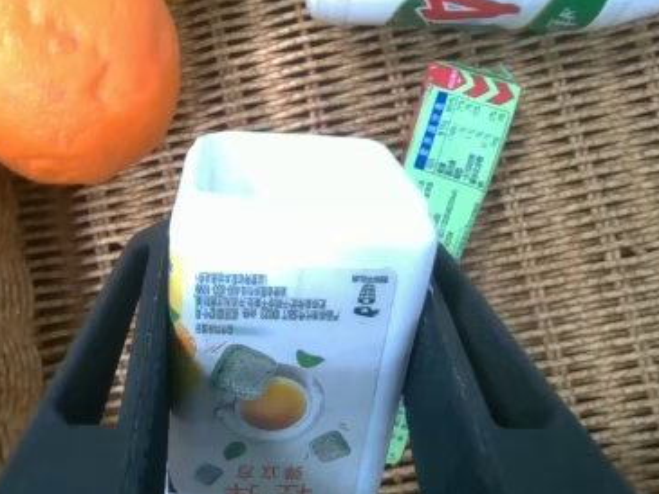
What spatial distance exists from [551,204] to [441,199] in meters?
0.05

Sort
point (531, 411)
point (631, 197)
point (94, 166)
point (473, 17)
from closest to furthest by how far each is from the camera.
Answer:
point (531, 411), point (94, 166), point (473, 17), point (631, 197)

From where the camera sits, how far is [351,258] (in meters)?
0.09

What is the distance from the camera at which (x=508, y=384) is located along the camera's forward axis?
8.9 cm

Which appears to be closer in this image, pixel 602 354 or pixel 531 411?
pixel 531 411

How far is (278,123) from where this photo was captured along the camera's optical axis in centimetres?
22.0

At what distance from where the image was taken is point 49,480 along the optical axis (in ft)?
0.21

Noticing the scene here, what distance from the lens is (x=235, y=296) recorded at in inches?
3.58

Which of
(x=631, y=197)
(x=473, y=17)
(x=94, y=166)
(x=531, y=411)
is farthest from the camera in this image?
(x=631, y=197)

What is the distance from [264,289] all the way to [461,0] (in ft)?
0.46

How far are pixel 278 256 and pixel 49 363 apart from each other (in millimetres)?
149

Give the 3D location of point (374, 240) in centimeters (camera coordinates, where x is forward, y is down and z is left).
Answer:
(9.0, -0.1, -0.6)

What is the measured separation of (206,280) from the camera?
89mm

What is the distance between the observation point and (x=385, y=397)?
10.4cm

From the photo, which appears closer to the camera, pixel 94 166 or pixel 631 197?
pixel 94 166

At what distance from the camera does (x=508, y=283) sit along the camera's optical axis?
0.21 meters

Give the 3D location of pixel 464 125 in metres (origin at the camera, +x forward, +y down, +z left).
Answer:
(0.196, -0.038, -0.042)

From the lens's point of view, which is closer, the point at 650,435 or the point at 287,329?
the point at 287,329

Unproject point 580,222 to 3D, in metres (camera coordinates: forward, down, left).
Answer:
(0.218, -0.008, -0.085)

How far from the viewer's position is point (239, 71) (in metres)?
0.22

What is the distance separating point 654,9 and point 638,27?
0.096 feet

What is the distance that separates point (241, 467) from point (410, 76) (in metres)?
0.16

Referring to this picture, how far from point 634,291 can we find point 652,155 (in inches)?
1.89
